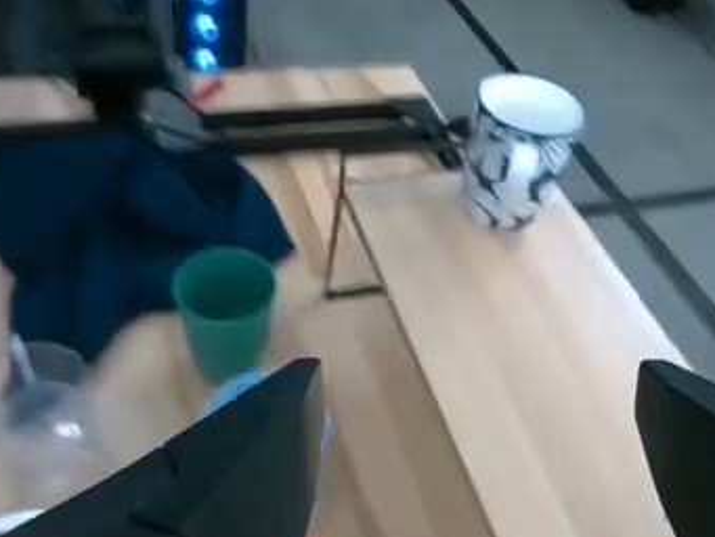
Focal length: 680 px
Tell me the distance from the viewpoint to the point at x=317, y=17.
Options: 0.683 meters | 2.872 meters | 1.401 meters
2.872 meters

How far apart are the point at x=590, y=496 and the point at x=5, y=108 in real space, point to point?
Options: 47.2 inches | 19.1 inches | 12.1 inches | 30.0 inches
30.0 inches

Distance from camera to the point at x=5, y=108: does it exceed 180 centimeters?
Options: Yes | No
No

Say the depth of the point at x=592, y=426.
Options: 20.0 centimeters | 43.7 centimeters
43.7 centimeters

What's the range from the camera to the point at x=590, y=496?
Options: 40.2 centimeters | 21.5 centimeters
40.2 centimeters

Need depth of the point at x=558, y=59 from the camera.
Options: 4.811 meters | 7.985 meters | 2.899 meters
2.899 meters

